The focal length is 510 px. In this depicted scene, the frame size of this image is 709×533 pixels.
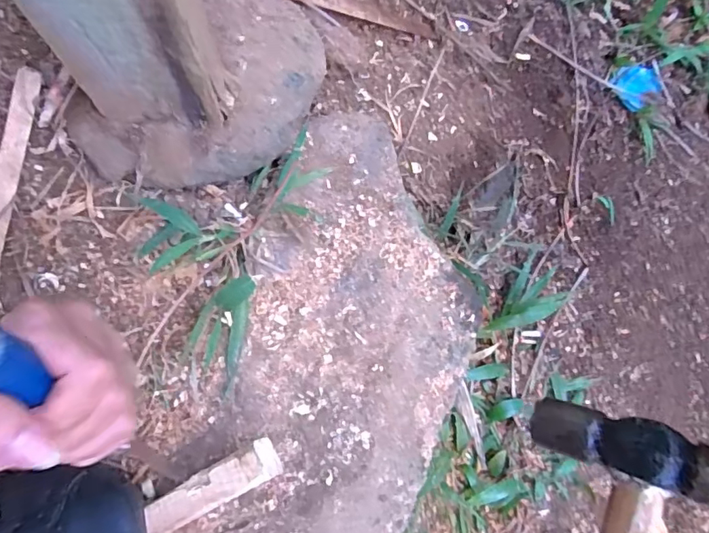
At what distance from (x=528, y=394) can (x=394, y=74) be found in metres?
0.441

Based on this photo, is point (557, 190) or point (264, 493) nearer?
point (264, 493)

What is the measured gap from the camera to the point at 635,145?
770 mm

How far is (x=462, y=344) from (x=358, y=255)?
5.19 inches

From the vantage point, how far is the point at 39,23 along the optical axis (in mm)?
322

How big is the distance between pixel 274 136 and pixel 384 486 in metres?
0.328

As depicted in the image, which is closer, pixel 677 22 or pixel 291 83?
pixel 291 83

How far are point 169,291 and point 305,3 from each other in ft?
1.094

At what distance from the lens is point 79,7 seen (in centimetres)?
30.7

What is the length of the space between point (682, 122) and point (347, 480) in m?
0.762

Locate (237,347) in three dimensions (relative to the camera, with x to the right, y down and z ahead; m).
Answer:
(-0.104, 0.072, 0.457)

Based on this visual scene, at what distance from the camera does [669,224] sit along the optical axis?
77.5 centimetres

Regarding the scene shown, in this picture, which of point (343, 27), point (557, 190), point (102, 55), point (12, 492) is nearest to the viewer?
point (102, 55)

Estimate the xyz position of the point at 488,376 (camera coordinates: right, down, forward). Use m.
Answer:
(0.173, 0.142, 0.662)

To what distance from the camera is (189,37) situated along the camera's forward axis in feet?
1.098

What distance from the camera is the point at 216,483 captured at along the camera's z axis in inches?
15.92

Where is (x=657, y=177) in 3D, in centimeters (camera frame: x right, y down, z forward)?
(45.9, -13.5, 77.9)

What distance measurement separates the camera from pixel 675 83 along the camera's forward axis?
0.802m

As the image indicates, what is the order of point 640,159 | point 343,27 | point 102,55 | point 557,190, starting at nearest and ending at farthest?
point 102,55 → point 343,27 → point 557,190 → point 640,159

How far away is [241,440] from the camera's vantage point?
0.447 meters

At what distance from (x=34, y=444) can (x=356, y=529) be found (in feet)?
1.061

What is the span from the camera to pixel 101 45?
0.339 meters

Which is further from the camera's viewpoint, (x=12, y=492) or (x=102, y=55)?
(x=12, y=492)
